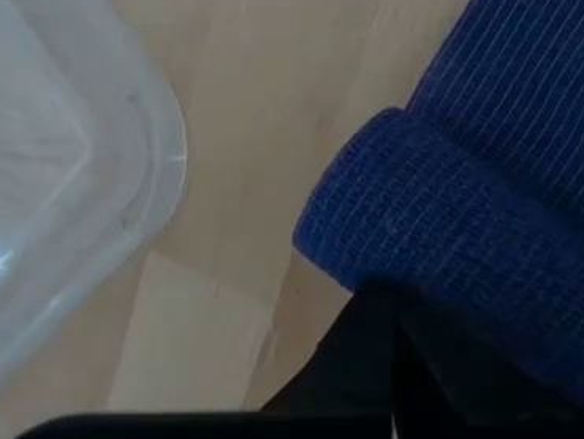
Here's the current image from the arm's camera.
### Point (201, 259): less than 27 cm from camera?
Yes

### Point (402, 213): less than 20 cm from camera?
Yes

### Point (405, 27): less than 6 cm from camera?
No

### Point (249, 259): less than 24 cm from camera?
Yes

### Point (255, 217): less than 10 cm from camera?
No

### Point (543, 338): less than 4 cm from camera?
No

